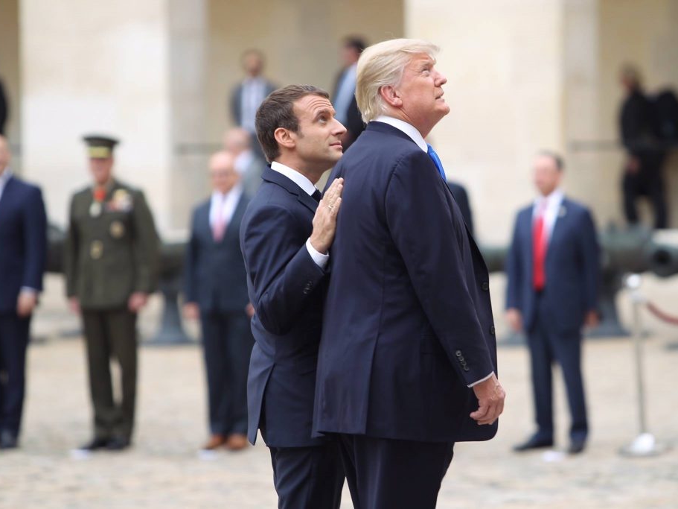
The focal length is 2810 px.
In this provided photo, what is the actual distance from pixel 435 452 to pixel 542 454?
9065 millimetres

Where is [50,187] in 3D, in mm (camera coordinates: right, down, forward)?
(-3679, -856, 35951)

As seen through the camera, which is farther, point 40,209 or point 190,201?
point 190,201

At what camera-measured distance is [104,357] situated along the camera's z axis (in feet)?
61.4

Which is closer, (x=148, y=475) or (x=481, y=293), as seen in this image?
(x=481, y=293)

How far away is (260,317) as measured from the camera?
9.01 meters

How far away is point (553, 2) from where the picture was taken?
31.9 metres

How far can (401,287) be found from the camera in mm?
8484

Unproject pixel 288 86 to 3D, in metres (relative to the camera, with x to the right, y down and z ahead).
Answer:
(-0.17, -0.57, 9.45)

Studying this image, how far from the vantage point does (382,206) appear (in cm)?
848

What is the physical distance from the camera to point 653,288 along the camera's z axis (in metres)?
35.2

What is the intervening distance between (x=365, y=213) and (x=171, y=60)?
28.1 m

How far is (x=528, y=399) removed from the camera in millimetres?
21854

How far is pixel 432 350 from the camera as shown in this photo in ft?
27.8

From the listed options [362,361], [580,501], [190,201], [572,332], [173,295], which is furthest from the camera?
[190,201]

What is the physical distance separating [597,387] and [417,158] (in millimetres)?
14670

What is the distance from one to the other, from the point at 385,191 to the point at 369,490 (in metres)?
0.94

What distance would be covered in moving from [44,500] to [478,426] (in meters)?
6.82

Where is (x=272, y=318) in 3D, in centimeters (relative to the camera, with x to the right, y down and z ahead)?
(-21, 20, 894)

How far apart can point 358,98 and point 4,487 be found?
7309 mm

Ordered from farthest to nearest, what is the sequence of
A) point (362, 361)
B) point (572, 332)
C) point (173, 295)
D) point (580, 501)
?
1. point (173, 295)
2. point (572, 332)
3. point (580, 501)
4. point (362, 361)

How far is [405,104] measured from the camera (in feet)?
28.9

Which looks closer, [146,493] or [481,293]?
[481,293]
